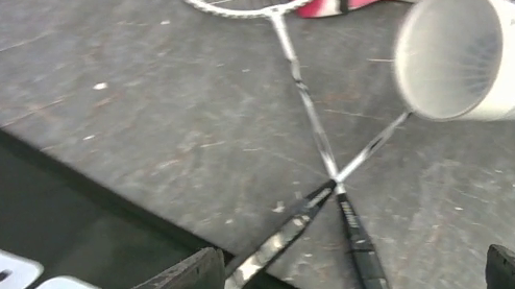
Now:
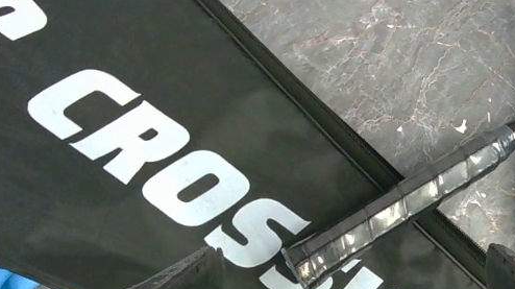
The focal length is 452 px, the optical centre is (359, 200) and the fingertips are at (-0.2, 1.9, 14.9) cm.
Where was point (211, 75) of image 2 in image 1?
[53, 215]
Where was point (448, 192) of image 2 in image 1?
[271, 258]
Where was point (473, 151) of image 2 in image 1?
[284, 222]
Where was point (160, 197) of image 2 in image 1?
out of view
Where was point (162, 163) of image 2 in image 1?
out of view
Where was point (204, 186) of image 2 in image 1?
out of view
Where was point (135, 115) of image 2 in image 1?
out of view
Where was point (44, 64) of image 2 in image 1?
out of view
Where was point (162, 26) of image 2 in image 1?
[1, 186]
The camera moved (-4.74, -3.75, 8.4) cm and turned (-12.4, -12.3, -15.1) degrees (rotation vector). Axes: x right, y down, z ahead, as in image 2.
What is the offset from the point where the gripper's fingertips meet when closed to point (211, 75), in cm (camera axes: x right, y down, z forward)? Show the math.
Match in image 1: (53, 215)
Lens distortion: small, but the parallax is too slight for a reliable depth
Estimated depth: about 29.7 cm
Right of the camera = (x - centre x) * depth / focal length = (211 - 359) * 29.7 / 452 = -9.7 cm
Down from the camera = (y - centre y) * depth / focal length = (75 - 200) * 29.7 / 452 = -8.2 cm
From the fingertips = (right, down, depth) - fingertips = (-9.7, -8.2, 29.7) - (-0.2, 1.9, 14.9) = (-9.5, -10.1, 14.8) cm
Would closing now pinch that exact spot? no
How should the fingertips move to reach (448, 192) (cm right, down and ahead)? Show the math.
Match in image 1: (271, 258)
Lens distortion: small
Corrected for the turn = (271, 258) rotated by (12.4, 12.3, 15.1) degrees = (369, 149)
Shift in x = 369 - 448 = -79 px
Pixels from centre = 369 - 359 = 10 px
Depth = (focal length * move right - pixels from centre * move ahead) / shift = (452 * (-4.74) - 10 * 8.4) / (-79) = (-2142.48 - 84) / (-79) = -2226.48 / (-79) = 28.2 cm
Right of the camera = (x - centre x) * depth / focal length = (448 - 359) * 28.2 / 452 = 5.6 cm
Down from the camera = (y - centre y) * depth / focal length = (192 - 200) * 28.2 / 452 = -0.5 cm
From the fingertips = (right, down, depth) - fingertips = (5.6, -0.5, 28.2) - (-0.2, 1.9, 14.9) = (5.8, -2.4, 13.3) cm
Would closing now pinch that exact spot? no
